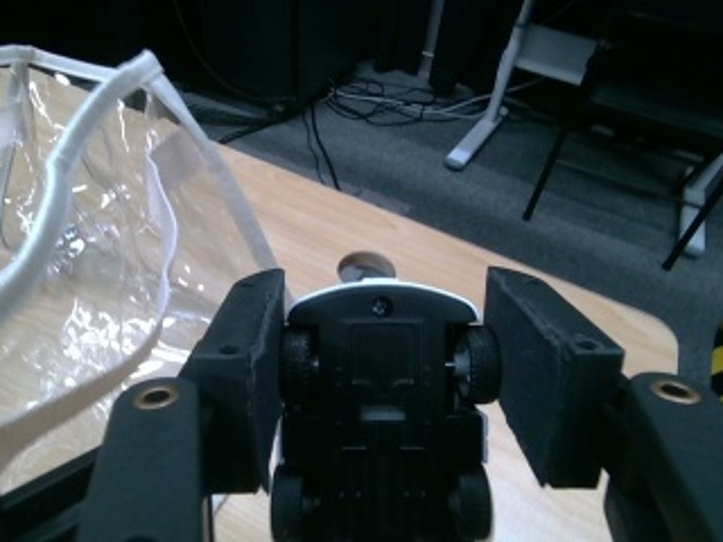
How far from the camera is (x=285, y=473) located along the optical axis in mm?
93

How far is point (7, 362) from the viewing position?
31.6 cm

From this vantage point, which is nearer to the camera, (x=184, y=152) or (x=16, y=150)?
(x=184, y=152)

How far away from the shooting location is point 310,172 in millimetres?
1547

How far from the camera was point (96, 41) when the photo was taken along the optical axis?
1405mm

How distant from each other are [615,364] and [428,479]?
0.042 m

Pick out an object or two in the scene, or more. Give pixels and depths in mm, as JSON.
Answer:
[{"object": "small black toy car", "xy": [380, 396], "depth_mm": 93}]

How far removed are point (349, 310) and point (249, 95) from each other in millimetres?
1687

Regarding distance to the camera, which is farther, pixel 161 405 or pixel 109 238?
pixel 109 238

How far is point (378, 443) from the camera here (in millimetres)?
93

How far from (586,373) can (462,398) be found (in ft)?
0.096

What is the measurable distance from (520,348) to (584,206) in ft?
5.394

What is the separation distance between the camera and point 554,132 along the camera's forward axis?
1877mm

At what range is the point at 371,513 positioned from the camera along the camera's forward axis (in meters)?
0.093

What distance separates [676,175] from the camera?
1.730 m

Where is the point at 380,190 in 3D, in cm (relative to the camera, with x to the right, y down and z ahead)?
(5.8, -24.8, 152.2)

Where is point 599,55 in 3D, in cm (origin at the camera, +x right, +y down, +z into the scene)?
(60.2, -54.6, 125.5)

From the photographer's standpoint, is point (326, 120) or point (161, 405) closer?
point (161, 405)
